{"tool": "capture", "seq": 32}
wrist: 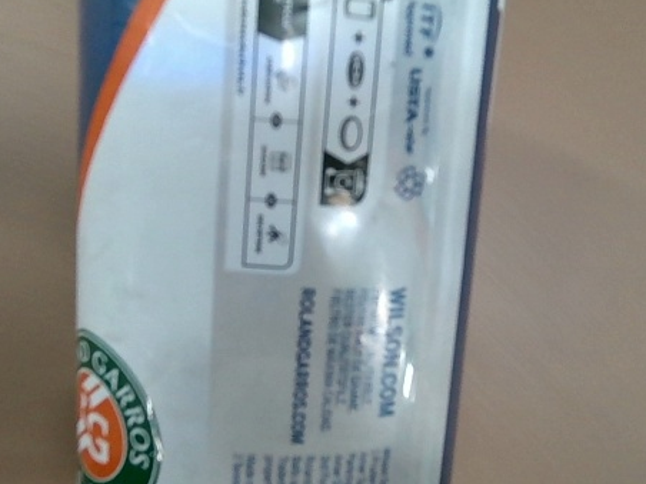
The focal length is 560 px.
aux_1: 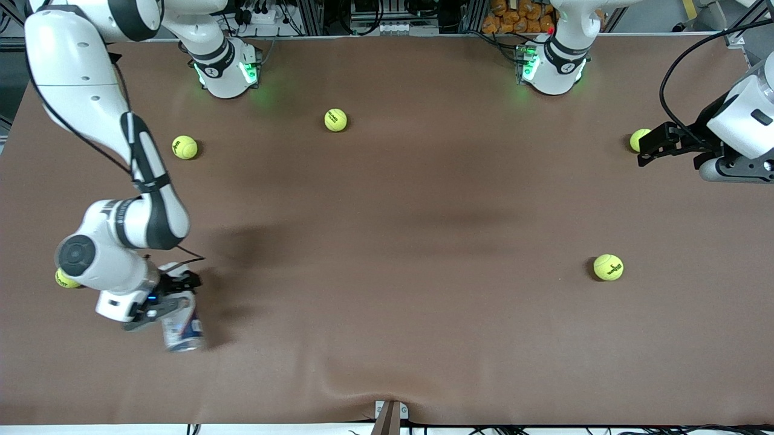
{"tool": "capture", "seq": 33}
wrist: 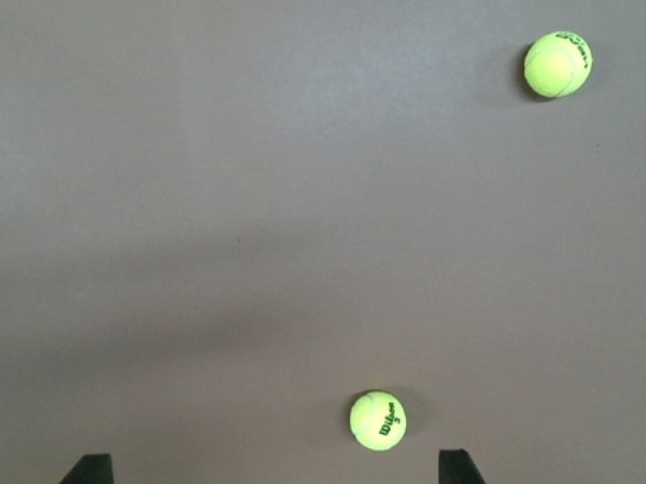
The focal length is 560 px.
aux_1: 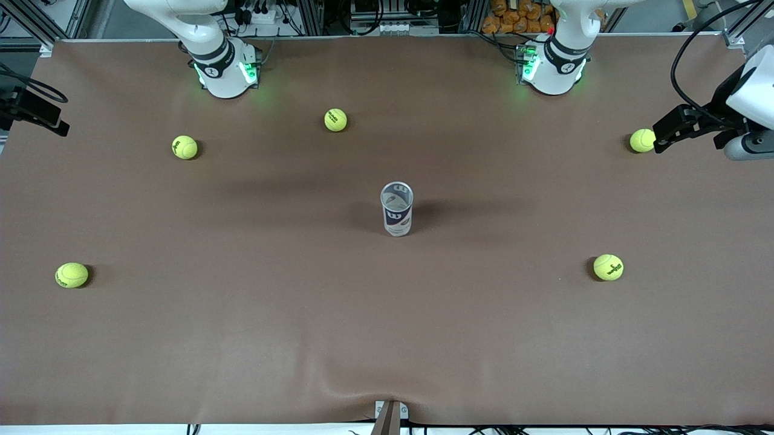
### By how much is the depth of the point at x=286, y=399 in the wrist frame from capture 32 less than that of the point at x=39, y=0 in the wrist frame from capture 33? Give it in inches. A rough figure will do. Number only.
20

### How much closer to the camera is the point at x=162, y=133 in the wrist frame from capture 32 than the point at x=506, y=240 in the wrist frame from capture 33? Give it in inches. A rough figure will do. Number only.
23

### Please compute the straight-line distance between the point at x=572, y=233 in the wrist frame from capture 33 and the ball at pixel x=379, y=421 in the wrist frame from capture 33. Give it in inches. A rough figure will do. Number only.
13

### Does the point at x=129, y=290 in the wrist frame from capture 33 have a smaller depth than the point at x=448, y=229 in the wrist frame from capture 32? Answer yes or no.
no

